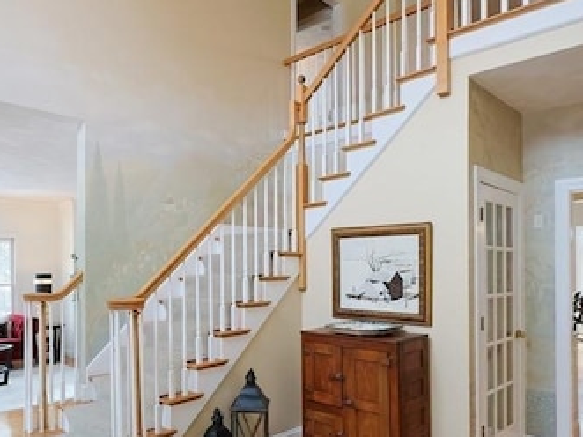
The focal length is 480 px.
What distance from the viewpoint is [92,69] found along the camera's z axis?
3984mm

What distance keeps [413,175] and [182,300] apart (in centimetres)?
193

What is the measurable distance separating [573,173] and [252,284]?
8.81 ft

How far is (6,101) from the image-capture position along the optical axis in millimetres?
3431

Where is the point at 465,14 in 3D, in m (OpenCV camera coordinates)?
(1.17, -1.37, 3.61)

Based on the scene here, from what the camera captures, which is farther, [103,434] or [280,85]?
[280,85]

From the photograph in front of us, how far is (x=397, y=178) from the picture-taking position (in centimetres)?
372

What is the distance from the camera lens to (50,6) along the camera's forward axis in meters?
3.74

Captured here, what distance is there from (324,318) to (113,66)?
9.16ft

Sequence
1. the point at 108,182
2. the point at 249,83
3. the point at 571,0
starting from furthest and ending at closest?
the point at 249,83, the point at 108,182, the point at 571,0

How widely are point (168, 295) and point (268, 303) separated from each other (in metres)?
0.83

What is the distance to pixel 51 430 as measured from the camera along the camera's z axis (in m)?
3.71

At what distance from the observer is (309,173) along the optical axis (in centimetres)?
442

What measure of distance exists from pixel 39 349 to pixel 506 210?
4.01 m

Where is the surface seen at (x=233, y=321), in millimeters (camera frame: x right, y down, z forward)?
(-453, 788, 3578)

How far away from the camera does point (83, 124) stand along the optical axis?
3.91m

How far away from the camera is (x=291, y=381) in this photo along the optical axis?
4021 millimetres

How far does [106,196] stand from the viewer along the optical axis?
3975 millimetres

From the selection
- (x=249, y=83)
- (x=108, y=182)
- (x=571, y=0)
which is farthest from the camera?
(x=249, y=83)

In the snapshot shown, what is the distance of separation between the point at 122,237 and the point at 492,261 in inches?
117

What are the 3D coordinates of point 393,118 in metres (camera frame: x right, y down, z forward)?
(0.73, -0.71, 3.75)

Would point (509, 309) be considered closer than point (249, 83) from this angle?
Yes

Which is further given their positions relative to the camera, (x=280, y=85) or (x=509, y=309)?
(x=280, y=85)
